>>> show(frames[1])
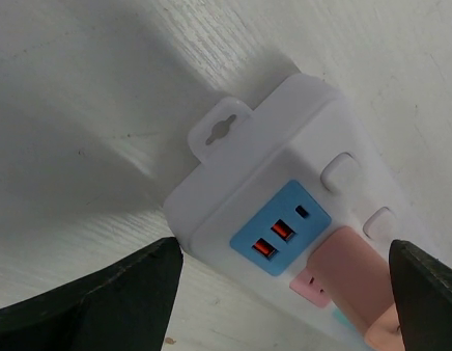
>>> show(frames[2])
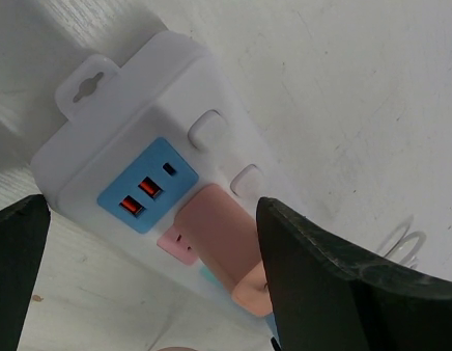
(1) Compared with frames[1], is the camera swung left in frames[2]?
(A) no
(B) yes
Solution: A
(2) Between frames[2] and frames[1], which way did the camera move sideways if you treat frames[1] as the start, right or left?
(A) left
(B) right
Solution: B
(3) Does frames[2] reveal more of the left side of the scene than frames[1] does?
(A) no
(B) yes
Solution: A
